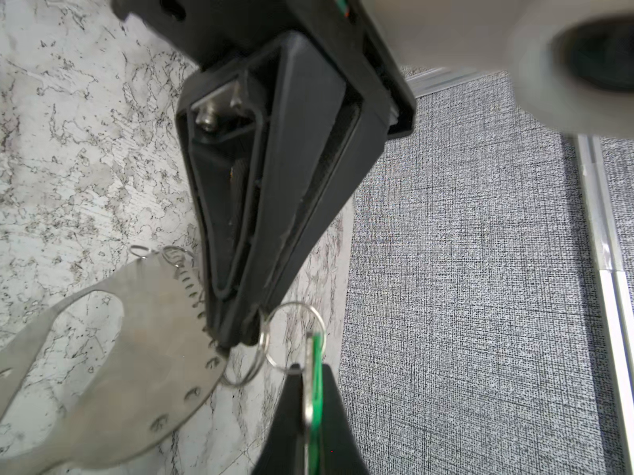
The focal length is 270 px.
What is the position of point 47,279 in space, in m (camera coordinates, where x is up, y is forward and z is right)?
(-0.032, 0.214, -0.220)

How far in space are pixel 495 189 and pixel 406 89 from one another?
615 millimetres

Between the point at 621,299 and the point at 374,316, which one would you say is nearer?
the point at 621,299

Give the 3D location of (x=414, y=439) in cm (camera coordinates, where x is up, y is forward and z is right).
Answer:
(-37.9, 55.3, 19.4)

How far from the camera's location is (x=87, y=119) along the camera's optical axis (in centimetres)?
23.6

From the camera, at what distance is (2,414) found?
7.62 inches

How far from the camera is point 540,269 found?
0.52 metres

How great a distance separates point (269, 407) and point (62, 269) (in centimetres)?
33.4

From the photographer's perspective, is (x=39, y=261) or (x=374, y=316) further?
(x=374, y=316)

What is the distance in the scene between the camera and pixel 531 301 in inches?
20.31

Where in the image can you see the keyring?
(266,342)

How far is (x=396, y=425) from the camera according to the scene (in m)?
0.57

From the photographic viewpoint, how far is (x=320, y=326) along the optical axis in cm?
55.3

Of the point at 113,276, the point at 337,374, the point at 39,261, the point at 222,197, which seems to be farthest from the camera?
the point at 337,374

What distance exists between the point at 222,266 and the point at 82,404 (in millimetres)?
250

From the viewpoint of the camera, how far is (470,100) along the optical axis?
0.69 meters

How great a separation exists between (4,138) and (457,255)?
695 mm

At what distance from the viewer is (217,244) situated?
88 mm
